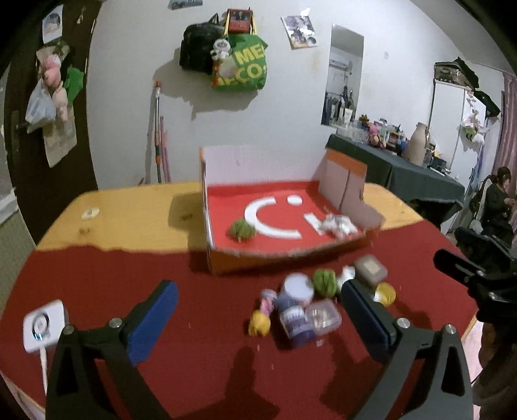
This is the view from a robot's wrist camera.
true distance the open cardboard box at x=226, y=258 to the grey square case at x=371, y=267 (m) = 0.192
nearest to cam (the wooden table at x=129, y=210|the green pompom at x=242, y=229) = green pompom
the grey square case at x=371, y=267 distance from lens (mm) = 235
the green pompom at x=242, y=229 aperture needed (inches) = 1.4
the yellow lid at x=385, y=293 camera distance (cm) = 20.4
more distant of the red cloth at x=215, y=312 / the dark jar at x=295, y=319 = red cloth
